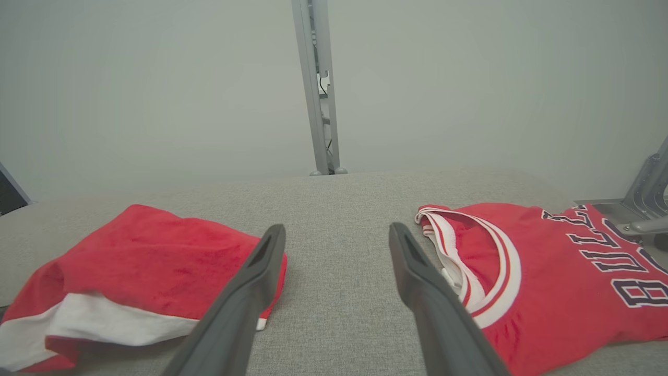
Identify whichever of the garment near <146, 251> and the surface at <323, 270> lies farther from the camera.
Looks like the surface at <323, 270>.
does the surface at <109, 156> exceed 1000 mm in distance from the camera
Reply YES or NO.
NO
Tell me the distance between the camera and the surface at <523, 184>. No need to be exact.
It's 392 mm away.
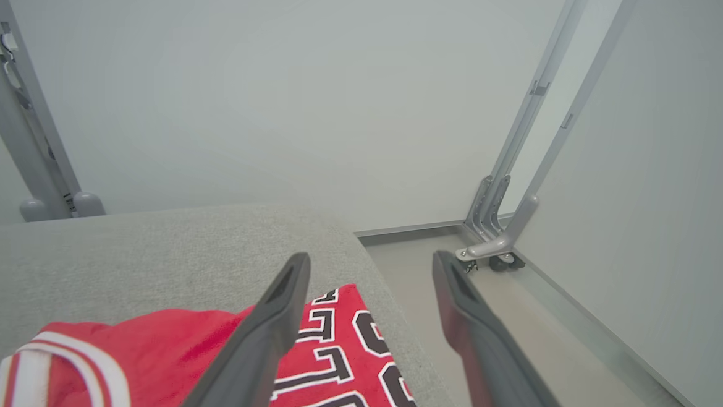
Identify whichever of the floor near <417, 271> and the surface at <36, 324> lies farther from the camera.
Looks like the floor near <417, 271>.
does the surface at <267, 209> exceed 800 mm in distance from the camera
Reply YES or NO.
NO
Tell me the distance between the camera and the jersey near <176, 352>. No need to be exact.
It's 162 mm away.
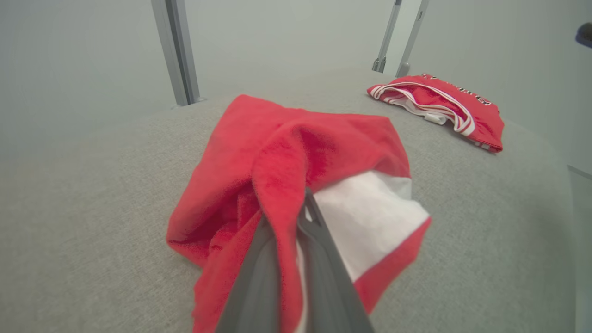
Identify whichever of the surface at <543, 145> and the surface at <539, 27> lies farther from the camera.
Looks like the surface at <539, 27>.
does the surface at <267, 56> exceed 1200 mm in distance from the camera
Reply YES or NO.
NO
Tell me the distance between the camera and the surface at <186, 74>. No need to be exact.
It's 574 mm away.
